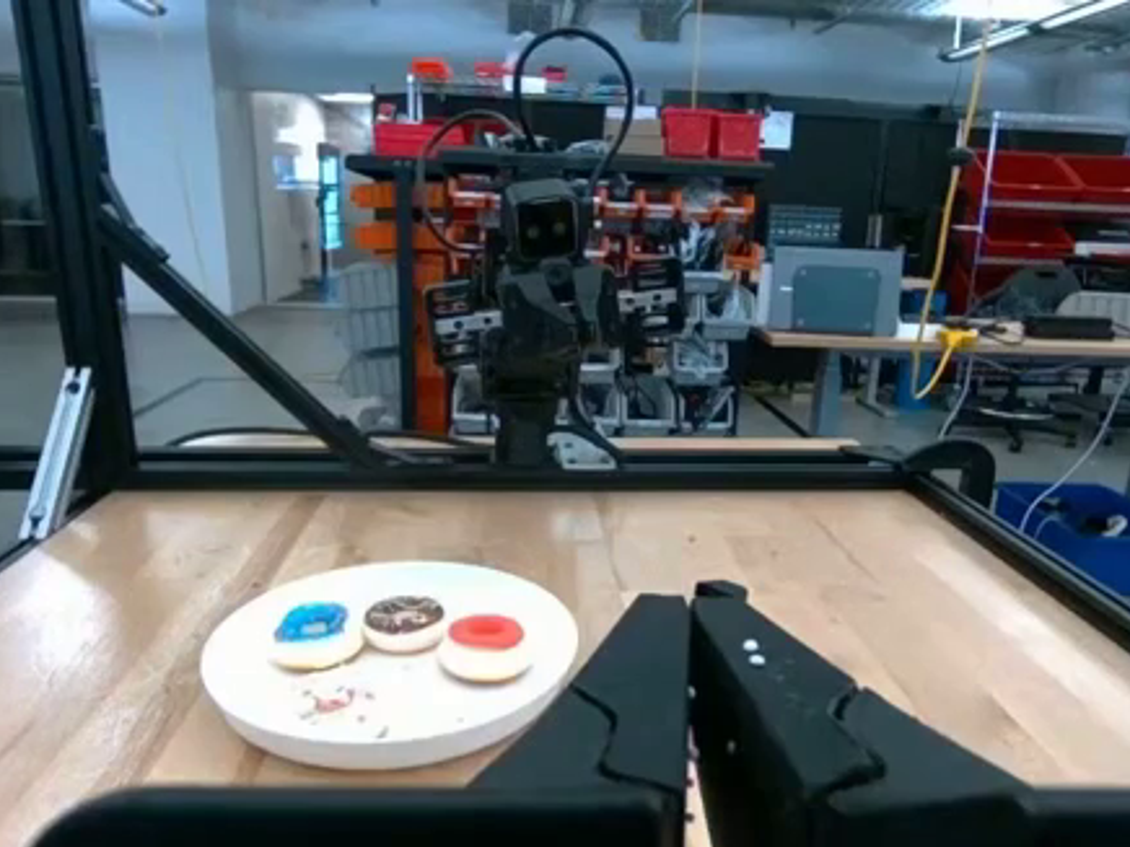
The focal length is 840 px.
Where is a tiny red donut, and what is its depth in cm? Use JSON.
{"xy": [491, 633], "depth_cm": 46.1}
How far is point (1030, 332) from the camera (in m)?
2.33
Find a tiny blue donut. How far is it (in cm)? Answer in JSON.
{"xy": [314, 620], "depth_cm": 46.6}
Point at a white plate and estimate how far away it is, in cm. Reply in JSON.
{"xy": [418, 721], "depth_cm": 40.1}
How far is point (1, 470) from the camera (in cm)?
69.6
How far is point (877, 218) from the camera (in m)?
3.66
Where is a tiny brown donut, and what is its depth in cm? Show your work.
Pixel: (400, 622)
Opposite edges: (366, 624), (439, 624)
Span in pixels = 439 − 366 = 73 px
Real span ≈ 4.1 cm
Distance = focal length × real span / span in pixels = 840 × 4.1 / 73 = 47.2 cm
